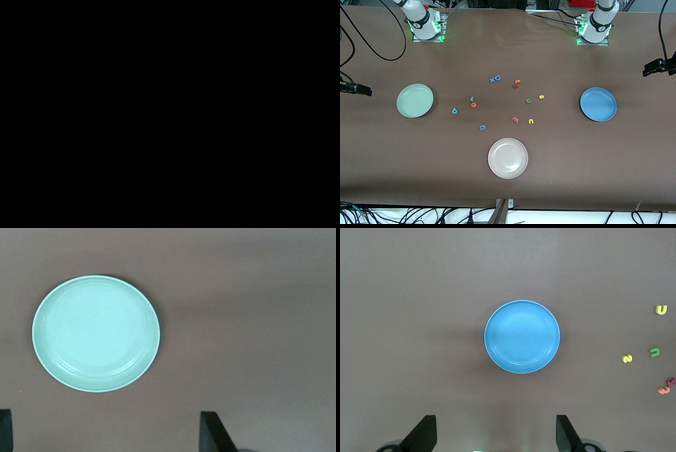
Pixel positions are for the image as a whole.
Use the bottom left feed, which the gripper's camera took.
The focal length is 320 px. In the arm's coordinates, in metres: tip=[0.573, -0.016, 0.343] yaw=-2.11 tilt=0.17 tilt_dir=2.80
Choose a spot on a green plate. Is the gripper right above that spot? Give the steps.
Green plate: at (96, 333)
Where the gripper would land: (112, 280)
Error right in the picture ≈ -0.029 m
Error up in the picture ≈ -0.091 m
Picture right, in the arm's axes = (cos(yaw), sin(yaw)) = (cos(-2.11), sin(-2.11)) = (-0.513, -0.858)
Picture up, in the arm's axes = (-sin(yaw), cos(yaw)) = (0.858, -0.513)
Move = error right × picture right + error up × picture up = -0.029 × (-0.513, -0.858) + (-0.091) × (0.858, -0.513) = (-0.063, 0.072) m
Goal = tip + move = (0.573, -0.016) + (-0.063, 0.072) = (0.510, 0.056) m
Length of the move = √((-0.063)² + 0.072²) = 0.096 m
Lined up (within 0.02 m)? 0.096 ≥ 0.02, so no
